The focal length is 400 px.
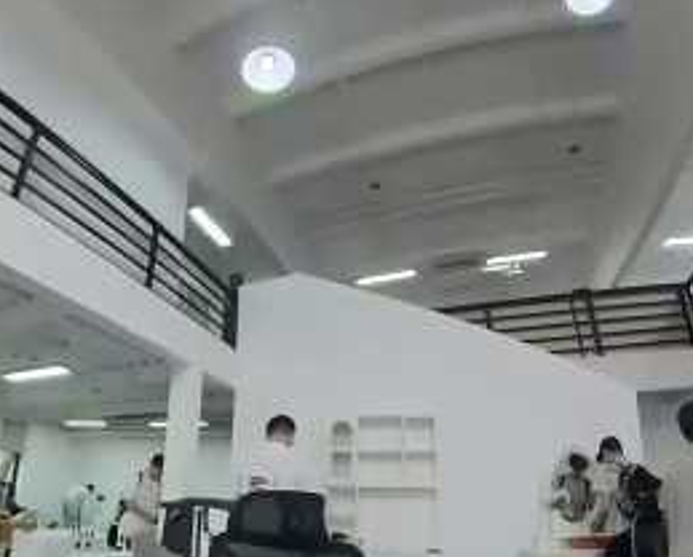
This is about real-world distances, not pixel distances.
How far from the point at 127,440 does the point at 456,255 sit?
6857 mm

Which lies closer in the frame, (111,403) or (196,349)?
(196,349)

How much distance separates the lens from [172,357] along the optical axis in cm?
387.2

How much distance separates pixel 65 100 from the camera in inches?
134.53

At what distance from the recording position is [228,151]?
6.14 meters

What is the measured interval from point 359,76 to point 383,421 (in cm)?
468.2

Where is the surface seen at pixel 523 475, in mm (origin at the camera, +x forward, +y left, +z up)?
(4018, -1894, -1809)

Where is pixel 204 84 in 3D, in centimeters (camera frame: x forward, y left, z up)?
(577.6, 184.0, 294.8)

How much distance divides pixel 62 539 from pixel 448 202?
8315 mm

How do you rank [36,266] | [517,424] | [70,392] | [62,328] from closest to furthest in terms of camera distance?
[36,266] → [62,328] → [517,424] → [70,392]

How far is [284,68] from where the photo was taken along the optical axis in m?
4.72

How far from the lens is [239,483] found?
409.5 cm

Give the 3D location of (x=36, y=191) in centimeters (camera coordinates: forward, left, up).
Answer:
(264.8, 234.7, 85.2)

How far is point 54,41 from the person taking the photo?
3.39m

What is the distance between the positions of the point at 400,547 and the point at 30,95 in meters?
5.65

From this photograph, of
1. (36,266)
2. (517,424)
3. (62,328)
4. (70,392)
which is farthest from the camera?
(70,392)

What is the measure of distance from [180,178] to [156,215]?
0.89 metres

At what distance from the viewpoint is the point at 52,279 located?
250.4 cm

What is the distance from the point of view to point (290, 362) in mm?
4784

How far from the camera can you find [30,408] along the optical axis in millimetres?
5241

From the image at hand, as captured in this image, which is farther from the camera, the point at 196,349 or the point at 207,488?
the point at 207,488

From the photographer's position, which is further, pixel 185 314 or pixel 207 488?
pixel 207 488

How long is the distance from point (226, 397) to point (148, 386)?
121.8 centimetres
